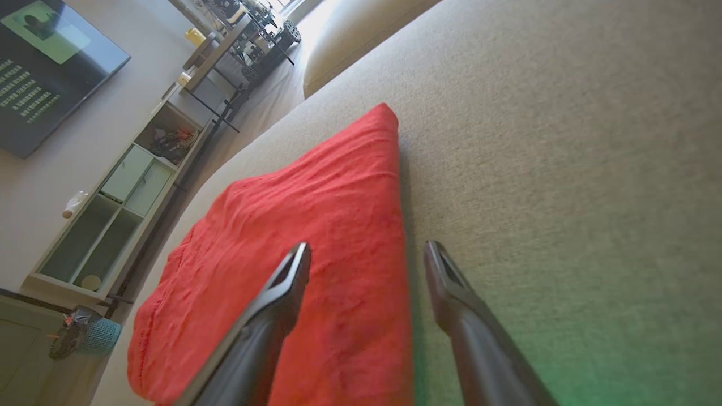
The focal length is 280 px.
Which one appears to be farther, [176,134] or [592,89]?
[176,134]

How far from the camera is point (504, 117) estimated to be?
0.134 meters

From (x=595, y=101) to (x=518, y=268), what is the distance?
0.243 feet

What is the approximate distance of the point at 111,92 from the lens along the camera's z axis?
7.241 ft

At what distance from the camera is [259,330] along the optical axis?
0.069m

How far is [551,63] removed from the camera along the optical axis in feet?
0.438

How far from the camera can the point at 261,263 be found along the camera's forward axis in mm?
146

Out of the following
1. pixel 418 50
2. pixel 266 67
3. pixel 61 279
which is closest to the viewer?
pixel 418 50

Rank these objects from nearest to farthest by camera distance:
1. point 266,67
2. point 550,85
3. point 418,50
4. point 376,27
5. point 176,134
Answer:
1. point 550,85
2. point 418,50
3. point 376,27
4. point 176,134
5. point 266,67

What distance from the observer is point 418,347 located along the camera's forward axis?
0.103 meters

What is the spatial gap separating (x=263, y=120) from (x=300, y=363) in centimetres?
211.3

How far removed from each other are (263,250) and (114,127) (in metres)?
2.782

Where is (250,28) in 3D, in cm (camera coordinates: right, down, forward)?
(-100.1, -156.8, 261.5)

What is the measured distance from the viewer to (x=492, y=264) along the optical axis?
0.335 feet

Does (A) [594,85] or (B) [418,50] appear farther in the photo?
(B) [418,50]

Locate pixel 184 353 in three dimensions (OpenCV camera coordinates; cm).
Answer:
(-10.8, 9.2, 16.1)

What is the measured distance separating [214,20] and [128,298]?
245.9 centimetres

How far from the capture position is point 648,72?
103 mm

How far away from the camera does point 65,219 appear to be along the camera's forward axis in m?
1.720

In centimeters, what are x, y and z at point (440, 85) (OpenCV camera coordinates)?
(4.9, -7.2, 17.9)

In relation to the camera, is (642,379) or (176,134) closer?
(642,379)

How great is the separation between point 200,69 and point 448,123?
2.500m

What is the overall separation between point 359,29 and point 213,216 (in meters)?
0.433
